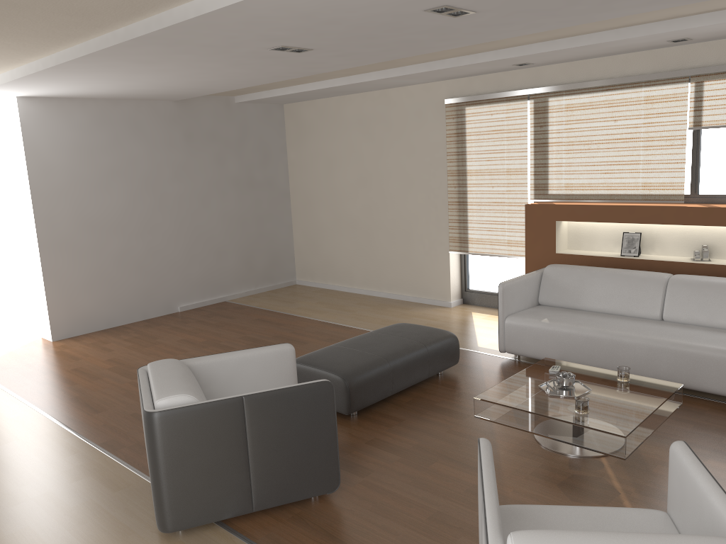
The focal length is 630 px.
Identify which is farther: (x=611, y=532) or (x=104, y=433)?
(x=104, y=433)

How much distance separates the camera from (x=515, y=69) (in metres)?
6.16

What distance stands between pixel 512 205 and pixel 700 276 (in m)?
2.04

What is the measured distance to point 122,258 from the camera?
712 cm

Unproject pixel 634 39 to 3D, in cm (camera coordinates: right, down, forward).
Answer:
(204, -175, 472)

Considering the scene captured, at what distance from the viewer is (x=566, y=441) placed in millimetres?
3390

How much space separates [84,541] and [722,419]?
148 inches

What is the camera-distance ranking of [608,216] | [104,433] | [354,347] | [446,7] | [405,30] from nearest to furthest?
[446,7] < [405,30] < [104,433] < [354,347] < [608,216]

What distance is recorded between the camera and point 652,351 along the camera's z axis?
4430 millimetres

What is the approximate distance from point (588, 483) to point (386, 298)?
4669 mm

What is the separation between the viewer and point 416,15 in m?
3.51

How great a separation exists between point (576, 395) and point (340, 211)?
498 centimetres

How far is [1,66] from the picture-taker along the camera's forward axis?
16.2 feet

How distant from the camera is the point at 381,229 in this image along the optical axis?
775 cm

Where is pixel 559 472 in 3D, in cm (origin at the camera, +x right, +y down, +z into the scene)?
(107, 109, 344)

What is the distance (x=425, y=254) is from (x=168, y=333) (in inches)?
118

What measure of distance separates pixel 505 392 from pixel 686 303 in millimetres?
1934

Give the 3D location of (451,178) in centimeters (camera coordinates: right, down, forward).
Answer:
(97, -103, 689)

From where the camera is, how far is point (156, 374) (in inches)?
128

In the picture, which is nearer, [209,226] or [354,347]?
[354,347]

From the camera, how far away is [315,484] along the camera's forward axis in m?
3.20

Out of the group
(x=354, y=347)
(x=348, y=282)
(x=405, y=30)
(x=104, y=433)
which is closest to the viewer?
(x=405, y=30)
